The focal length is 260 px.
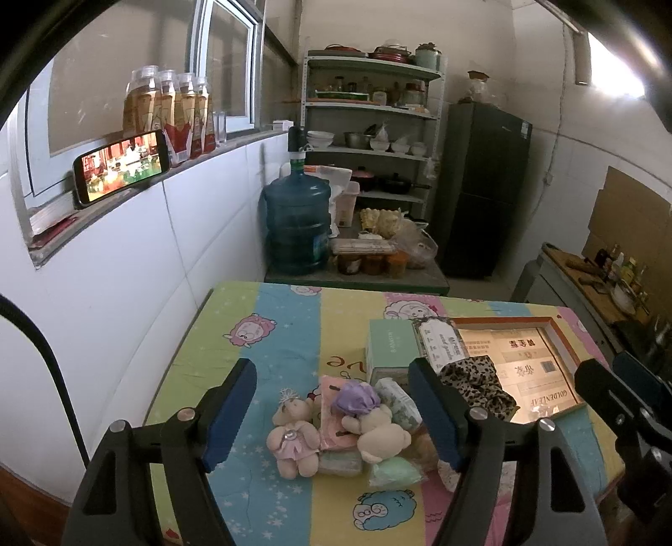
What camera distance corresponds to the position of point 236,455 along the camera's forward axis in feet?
0.845

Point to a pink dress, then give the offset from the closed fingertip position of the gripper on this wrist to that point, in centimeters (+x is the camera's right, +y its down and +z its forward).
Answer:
(292,440), offset (-4.5, 12.8, 12.2)

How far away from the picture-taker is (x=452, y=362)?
0.289 metres

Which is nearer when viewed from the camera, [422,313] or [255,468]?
[255,468]

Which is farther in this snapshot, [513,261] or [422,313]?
[513,261]

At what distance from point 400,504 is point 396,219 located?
3.978 feet

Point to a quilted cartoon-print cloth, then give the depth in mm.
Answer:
[277, 336], 421 mm

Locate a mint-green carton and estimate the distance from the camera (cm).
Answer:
[392, 349], 32.4 cm

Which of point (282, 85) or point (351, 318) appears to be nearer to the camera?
point (351, 318)

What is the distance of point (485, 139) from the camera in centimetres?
133.0

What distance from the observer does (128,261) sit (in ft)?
0.872

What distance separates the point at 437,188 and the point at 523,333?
6.253ft

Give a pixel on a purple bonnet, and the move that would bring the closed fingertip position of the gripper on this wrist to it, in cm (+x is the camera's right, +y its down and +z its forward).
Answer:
(357,399), offset (2.6, 7.8, 13.1)

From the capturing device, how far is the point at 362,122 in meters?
1.730

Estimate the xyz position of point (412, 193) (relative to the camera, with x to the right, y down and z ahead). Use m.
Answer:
(0.640, -0.813, 1.910)

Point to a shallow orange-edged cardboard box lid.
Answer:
(563,349)

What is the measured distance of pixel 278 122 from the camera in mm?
1106

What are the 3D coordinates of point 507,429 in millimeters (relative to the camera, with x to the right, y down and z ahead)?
(59, 46, 64)

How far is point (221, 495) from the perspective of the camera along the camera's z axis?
211 mm

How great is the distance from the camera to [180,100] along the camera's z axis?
288mm

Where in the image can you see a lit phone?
(122,172)

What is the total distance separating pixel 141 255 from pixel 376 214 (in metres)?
1.390

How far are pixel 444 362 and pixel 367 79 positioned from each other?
2157 mm
